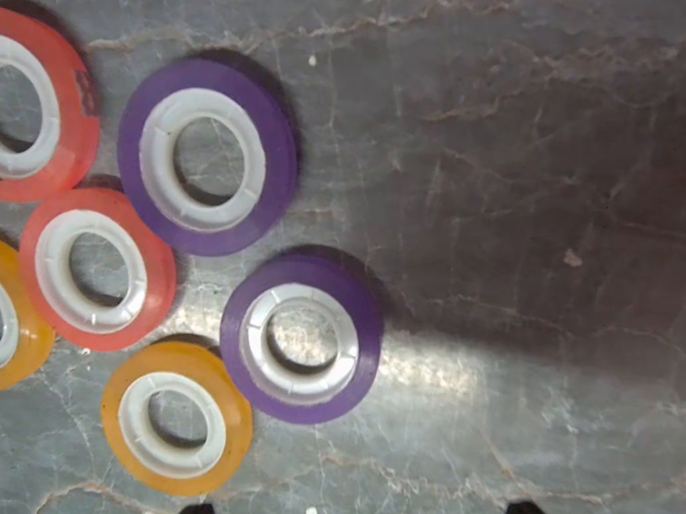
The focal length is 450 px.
Operator: nearer the camera? the red roll near (x=93, y=325) or the purple roll near (x=191, y=91)
A) the purple roll
B) the red roll
Robot: A) the purple roll
Operator: Give me the width of the purple roll near (x=191, y=91), please.
A) 177 millimetres
B) 99 millimetres
C) 31 millimetres
D) 55 millimetres
Robot: D) 55 millimetres
Operator: What is the distance between the purple roll near (x=191, y=91) and the red roll near (x=93, y=325), measured point to point?
A) 83 millimetres
B) 49 millimetres
C) 29 millimetres
D) 141 millimetres
Robot: A) 83 millimetres
